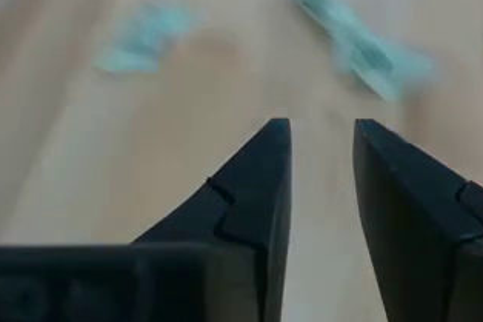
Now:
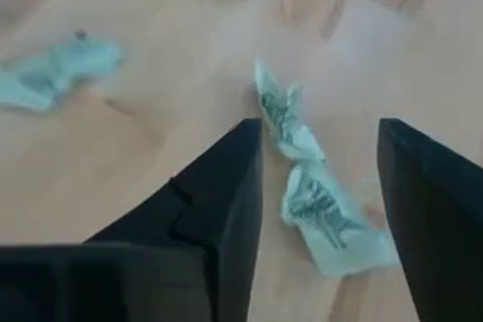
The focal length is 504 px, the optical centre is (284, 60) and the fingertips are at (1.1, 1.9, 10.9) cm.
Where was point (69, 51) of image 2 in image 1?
[150, 20]
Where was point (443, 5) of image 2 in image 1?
out of view
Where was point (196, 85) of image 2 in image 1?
[249, 12]
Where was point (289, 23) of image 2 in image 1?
out of view
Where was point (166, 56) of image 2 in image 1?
out of view
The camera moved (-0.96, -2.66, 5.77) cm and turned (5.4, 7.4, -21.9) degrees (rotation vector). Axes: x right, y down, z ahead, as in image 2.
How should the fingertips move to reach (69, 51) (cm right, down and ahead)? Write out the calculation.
In image 1: (150, 20)
Lens distortion: small
Without the rotation = (150, 20) rotated by (-5.4, -7.4, 21.9) degrees = (97, 5)
Parallax in y = 5 - 51 = -46 px
Pixels from centre = 5 - 60 = -55 px
Depth = (focal length * move down - pixels from centre * move ahead) / parallax = (504 * (-2.66) - (-55) * 5.77) / (-46) = (-1340.64 - (-317.35)) / (-46) = -1023.29 / (-46) = 22.2 cm
Right of the camera = (x - centre x) * depth / focal length = (69 - 284) * 22.2 / 504 = -9.5 cm
Down from the camera = (y - centre y) * depth / focal length = (51 - 60) * 22.2 / 504 = -0.4 cm
From the fingertips = (right, down, depth) - fingertips = (-9.5, -0.4, 22.2) - (1.1, 1.9, 10.9) = (-10.6, -2.3, 11.3) cm
Between the fingers? no
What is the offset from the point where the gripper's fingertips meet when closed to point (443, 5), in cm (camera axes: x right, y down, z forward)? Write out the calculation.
In image 1: out of view, so can't triangulate
Estimated depth ~ 31.7 cm
Right of the camera = (x - centre x) * depth / focal length = (443 - 284) * 31.7 / 504 = 10.0 cm
Down from the camera = (y - centre y) * depth / focal length = (5 - 60) * 31.7 / 504 = -3.5 cm
From the fingertips = (right, down, depth) - fingertips = (10.0, -3.5, 31.7) - (1.1, 1.9, 10.9) = (8.9, -5.4, 20.8) cm
Between the fingers? no
